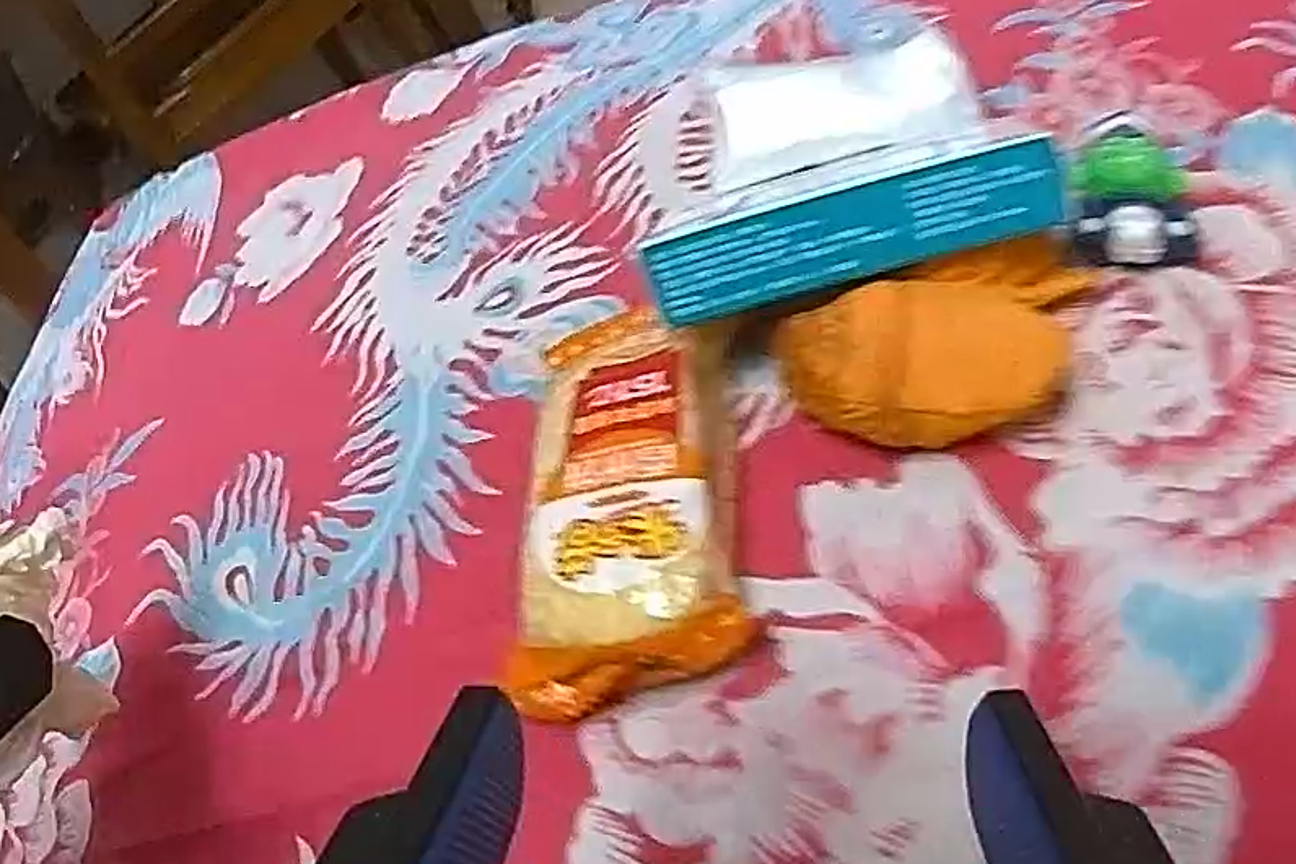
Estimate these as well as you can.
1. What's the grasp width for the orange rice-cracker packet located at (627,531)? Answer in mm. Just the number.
41
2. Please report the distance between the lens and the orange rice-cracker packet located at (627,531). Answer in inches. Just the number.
7.4
